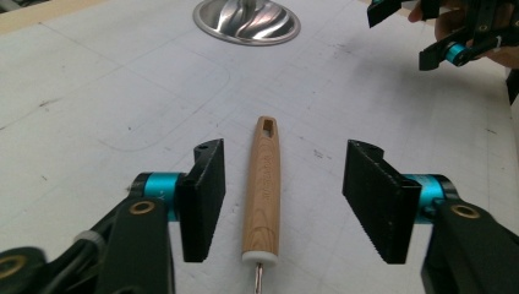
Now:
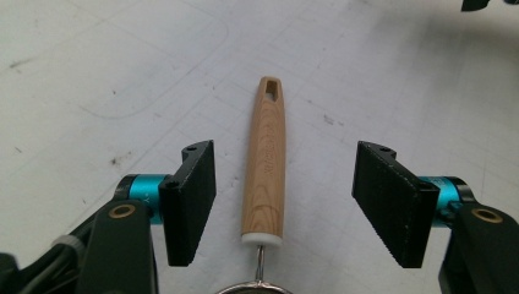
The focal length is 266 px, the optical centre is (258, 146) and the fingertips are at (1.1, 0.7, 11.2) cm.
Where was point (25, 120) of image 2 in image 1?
[50, 152]
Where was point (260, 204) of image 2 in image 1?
[258, 226]
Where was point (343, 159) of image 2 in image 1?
[331, 189]
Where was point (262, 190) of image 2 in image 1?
[260, 214]
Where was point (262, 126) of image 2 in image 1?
[260, 159]
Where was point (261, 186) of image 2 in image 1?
[259, 210]
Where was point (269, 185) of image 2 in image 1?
[267, 209]
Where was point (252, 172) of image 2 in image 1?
[252, 198]
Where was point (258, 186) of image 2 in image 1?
[257, 210]
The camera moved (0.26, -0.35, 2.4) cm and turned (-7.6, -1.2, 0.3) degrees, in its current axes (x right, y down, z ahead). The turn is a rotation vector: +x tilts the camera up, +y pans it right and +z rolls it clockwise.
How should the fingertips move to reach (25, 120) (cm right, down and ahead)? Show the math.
Same point in image 1: (50, 152)
Lens distortion: small
With the camera's turn undone = (50, 152) rotated by (7.6, 1.2, -0.3) degrees = (58, 118)
Disparity in x = 58 - 25 = 33 px
Pixels from centre = 58 - 258 = -200 px
Depth = (focal length * move right - pixels from centre * move ahead) / disparity = (266 * 0.26 - (-200) * 2.4) / 33 = (69.16 - (-480)) / 33 = 549.16 / 33 = 16.6 cm
Right of the camera: about -14.7 cm
Down from the camera: about -1.6 cm
From the fingertips = (right, down, depth) - fingertips = (-14.7, -1.6, 16.6) - (1.1, 0.7, 11.2) = (-15.8, -2.3, 5.4) cm
Between the fingers? no
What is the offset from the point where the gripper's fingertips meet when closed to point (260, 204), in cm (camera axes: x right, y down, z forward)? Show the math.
Same point in image 1: (258, 226)
Lens distortion: small
With the camera's turn undone = (258, 226) rotated by (7.6, 1.2, -0.3) degrees = (264, 189)
Disparity in y = 189 - 204 = -15 px
Pixels from centre = 189 - 146 = 43 px
Depth = (focal length * move down - pixels from centre * move ahead) / disparity = (266 * (-0.35) - 43 * 2.4) / (-15) = (-93.1 - 103.2) / (-15) = -196.3 / (-15) = 13.1 cm
Right of the camera = (x - centre x) * depth / focal length = (260 - 258) * 13.1 / 266 = 0.1 cm
Down from the camera = (y - centre y) * depth / focal length = (204 - 146) * 13.1 / 266 = 2.9 cm
From the fingertips = (right, down, depth) - fingertips = (0.1, 2.9, 13.1) - (1.1, 0.7, 11.2) = (-1.0, 2.2, 1.9) cm
Between the fingers? no
